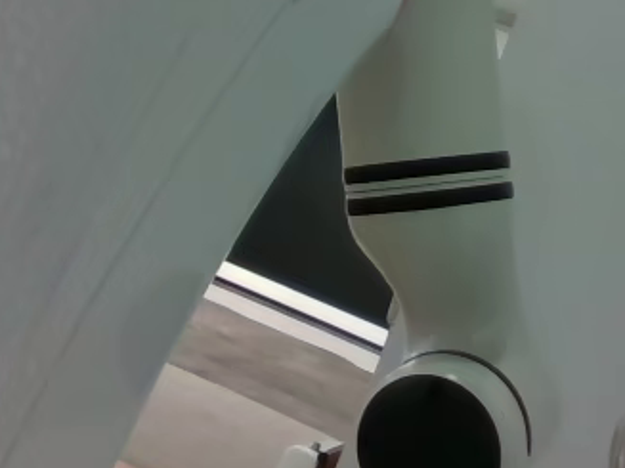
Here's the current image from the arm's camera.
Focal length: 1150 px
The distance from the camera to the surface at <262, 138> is 32 centimetres.
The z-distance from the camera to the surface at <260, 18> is 28 centimetres.
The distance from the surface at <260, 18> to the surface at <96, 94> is 7 centimetres.
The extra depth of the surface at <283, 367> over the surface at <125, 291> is 383 centimetres.
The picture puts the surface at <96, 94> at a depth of 23 centimetres.
